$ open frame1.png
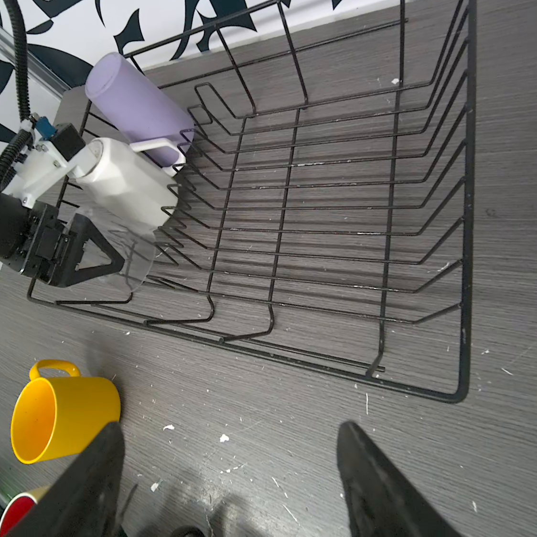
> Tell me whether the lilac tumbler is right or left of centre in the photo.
left
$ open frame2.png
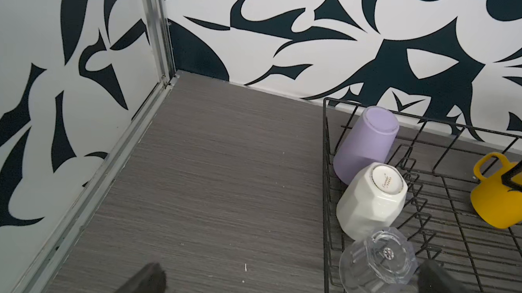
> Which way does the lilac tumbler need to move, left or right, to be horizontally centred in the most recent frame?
left
